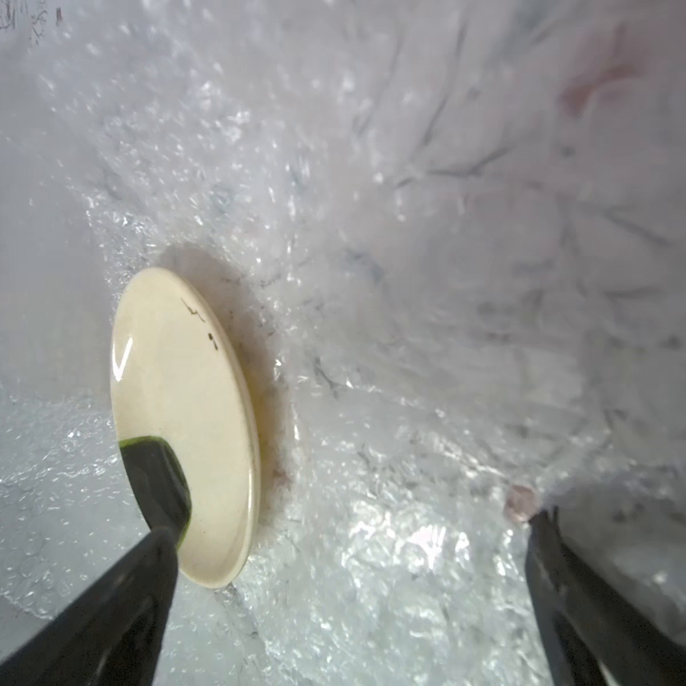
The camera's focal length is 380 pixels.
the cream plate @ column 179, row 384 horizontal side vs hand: Left.
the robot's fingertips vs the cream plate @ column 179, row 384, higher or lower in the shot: Lower.
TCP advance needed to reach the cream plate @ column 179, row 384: 4.6 in.
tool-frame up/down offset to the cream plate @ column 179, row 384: 1.2 in down.
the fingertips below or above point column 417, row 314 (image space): Below.
